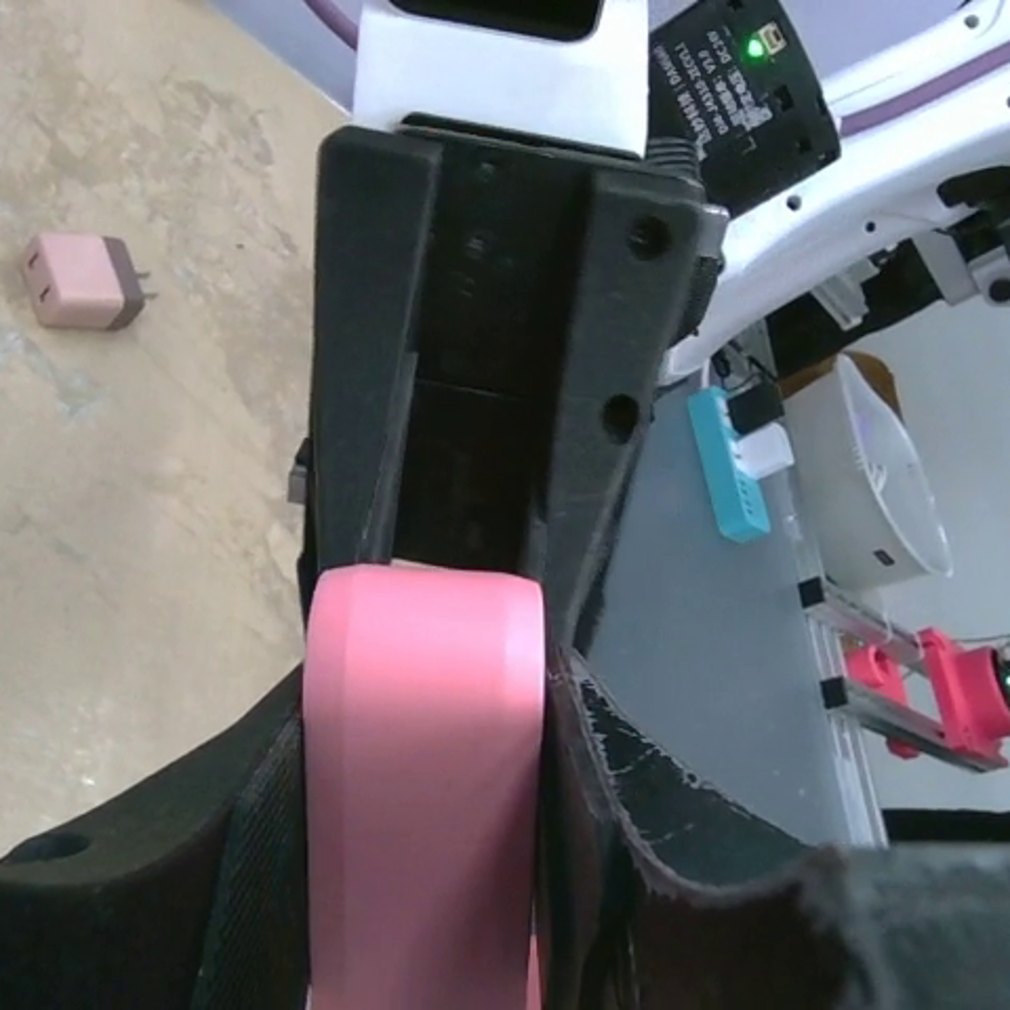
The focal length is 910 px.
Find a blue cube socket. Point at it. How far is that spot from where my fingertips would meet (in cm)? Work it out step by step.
Where the fingertips would meet: at (447, 661), depth ~ 14.8 cm
Blue cube socket: at (739, 506), depth ~ 88.9 cm
Forward = object depth - fingertip depth = 88.9 - 14.8 = 74.1 cm
Right of the fingertips ~ 24.7 cm
Down from the fingertips ~ -3.1 cm
Total distance = sqrt(forward**2 + right**2 + down**2) = sqrt(74.1**2 + 24.7**2 + (-3.1)**2) = 78.2 cm
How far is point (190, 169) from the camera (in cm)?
54.9
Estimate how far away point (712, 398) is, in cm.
93.0
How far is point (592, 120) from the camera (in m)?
0.173
